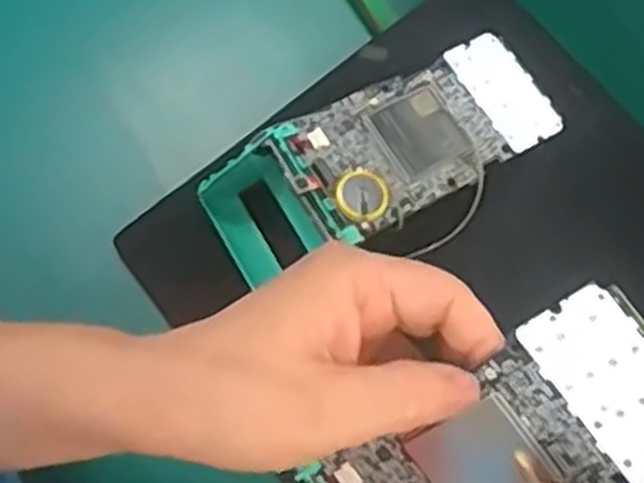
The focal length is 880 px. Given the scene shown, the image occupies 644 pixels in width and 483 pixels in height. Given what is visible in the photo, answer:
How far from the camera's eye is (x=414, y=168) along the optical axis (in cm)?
41.8

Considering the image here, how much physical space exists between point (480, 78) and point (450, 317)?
189mm

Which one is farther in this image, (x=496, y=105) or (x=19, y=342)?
(x=496, y=105)

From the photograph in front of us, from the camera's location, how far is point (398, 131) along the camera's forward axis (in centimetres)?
42.4

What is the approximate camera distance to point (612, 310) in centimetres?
27.6

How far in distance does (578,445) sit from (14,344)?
206 mm

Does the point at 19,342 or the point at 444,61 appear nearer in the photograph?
the point at 19,342

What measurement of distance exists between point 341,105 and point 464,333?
0.550ft

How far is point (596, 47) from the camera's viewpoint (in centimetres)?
67.9

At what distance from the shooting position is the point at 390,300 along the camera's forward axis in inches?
11.31

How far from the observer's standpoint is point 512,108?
440 millimetres

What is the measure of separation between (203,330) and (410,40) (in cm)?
23.0

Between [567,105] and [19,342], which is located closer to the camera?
[19,342]

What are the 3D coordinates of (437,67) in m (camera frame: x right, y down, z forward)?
(0.060, -0.090, 0.444)

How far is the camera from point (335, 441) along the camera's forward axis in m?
0.28

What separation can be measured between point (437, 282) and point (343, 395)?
0.05 meters

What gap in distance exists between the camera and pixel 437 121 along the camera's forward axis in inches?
16.89

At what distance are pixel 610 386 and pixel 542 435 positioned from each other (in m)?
0.03

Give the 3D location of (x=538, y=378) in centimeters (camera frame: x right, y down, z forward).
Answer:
(7.2, 4.5, 29.2)

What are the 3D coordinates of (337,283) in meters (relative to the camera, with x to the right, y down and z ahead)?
(0.005, 0.013, 0.284)

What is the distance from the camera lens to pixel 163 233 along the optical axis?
462 millimetres
